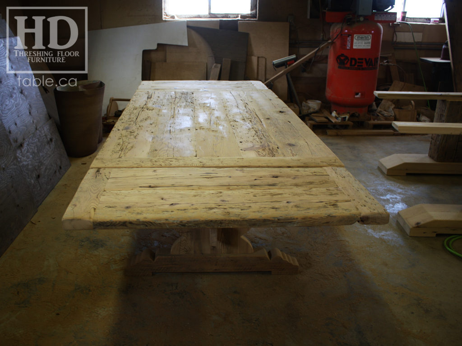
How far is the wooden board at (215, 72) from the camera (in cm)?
471.9
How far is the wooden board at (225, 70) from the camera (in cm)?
473.4
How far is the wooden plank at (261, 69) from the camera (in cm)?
487.5
